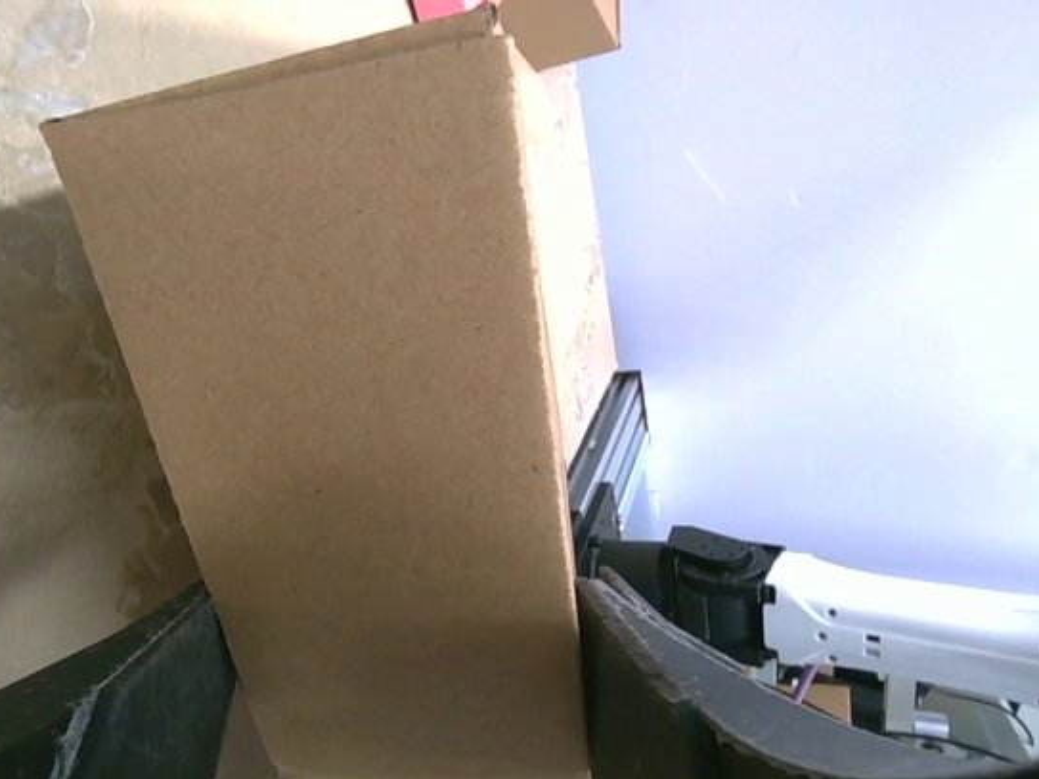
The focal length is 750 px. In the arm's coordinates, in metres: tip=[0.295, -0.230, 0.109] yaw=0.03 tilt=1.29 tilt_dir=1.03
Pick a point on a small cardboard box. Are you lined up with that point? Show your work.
Small cardboard box: at (343, 249)
Spot straight below the gripper: (72, 575)
Error right in the picture ≈ -0.051 m, after correcting for the viewing angle (in raw pixels, the point is right of the landing spot)
Error up in the picture ≈ 0.048 m
Picture right, in the arm's axes = (cos(yaw), sin(yaw)) = (cos(0.03), sin(0.03)) = (1.000, 0.030)
Picture up, in the arm's axes = (-sin(yaw), cos(yaw)) = (-0.030, 1.000)
Move = error right · picture right + error up · picture up = -0.051 · (1.000, 0.030) + 0.048 · (-0.030, 1.000) = (-0.052, 0.046) m
Goal = tip + move = (0.295, -0.230) + (-0.052, 0.046) = (0.243, -0.184) m
Length of the move = √((-0.052)² + 0.046²) = 0.069 m
Lined up (within 0.02 m)? 0.069 ≥ 0.02, so no
